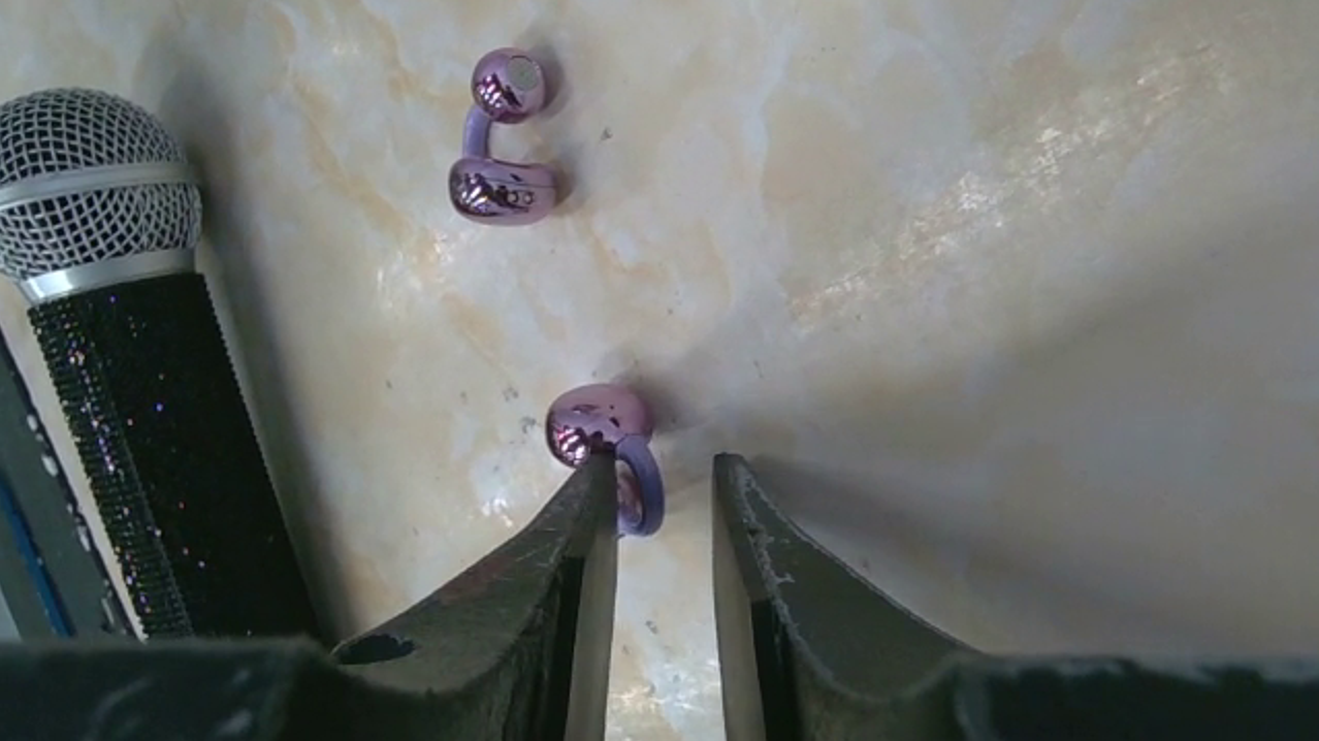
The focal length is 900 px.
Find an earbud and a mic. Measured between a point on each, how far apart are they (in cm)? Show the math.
Earbud: pixel (504, 190), depth ≈ 15.0 cm
Mic: pixel (79, 209), depth ≈ 20.0 cm
Gap across the image ≈ 10.7 cm
Depth gap = 20.0 − 15.0 = 5.0 cm
Distance = √(gap across the image² + depth gap²) = √(10.7² + 5.0²) = 11.8 cm
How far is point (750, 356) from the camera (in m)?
0.145
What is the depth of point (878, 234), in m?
0.127
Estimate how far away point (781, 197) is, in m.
0.135
